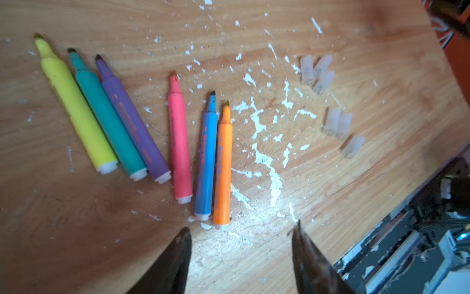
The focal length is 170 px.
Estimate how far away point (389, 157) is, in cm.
26.9
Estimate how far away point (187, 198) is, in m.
0.153
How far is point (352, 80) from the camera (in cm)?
27.1
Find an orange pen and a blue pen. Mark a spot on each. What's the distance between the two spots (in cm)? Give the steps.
Orange pen: at (226, 130), depth ≈ 17.6 cm
Blue pen: at (209, 123), depth ≈ 17.1 cm
Gap in the image plane ≈ 1.8 cm
Depth gap = 17.6 − 17.1 = 0.5 cm
Distance = √(gap in the image plane² + depth gap²) = √(1.8² + 0.5²) = 1.9 cm
